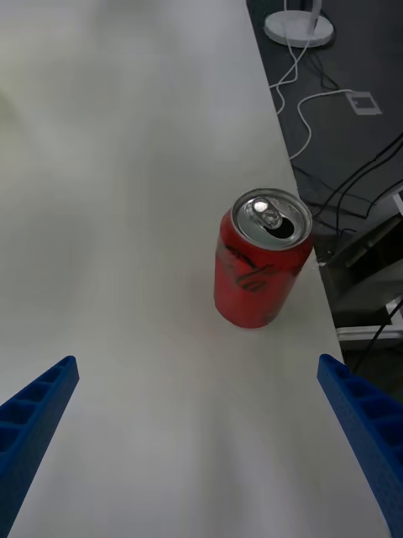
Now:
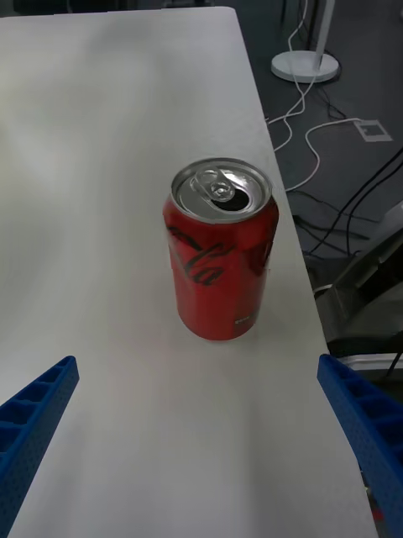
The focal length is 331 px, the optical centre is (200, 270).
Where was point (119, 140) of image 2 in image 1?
[139, 132]
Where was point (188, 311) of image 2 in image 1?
[228, 306]
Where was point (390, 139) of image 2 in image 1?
[380, 112]
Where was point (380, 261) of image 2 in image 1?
[370, 244]
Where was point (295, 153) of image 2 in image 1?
[287, 124]
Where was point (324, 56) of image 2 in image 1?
[319, 19]
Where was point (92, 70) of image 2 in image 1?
[101, 49]
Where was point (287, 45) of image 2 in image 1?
[282, 4]
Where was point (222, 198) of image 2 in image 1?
[272, 226]
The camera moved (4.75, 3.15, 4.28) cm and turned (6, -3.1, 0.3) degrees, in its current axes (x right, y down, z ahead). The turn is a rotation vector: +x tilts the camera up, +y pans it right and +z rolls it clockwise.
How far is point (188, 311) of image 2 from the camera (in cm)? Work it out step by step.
In image 1: (228, 306)
Lens distortion: small
With the camera's turn undone = (228, 306) rotated by (-6, 3.1, -0.3) degrees = (247, 342)
Parallax in x = 247 - 188 = 59 px
Pixels from centre = 247 - 200 = 47 px
Depth = (focal length * move right - pixels from centre * move ahead) / parallax = (331 * 4.75 - 47 * 4.28) / 59 = (1572.25 - 201.16) / 59 = 1371.09 / 59 = 23.2 cm
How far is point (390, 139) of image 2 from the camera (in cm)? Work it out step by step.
In image 1: (380, 112)
Lens distortion: small
With the camera's turn undone = (380, 112) rotated by (-6, 3.1, -0.3) degrees = (395, 148)
Parallax in y = 148 - 139 = 9 px, too small to triangulate
Depth: about 178.3 cm
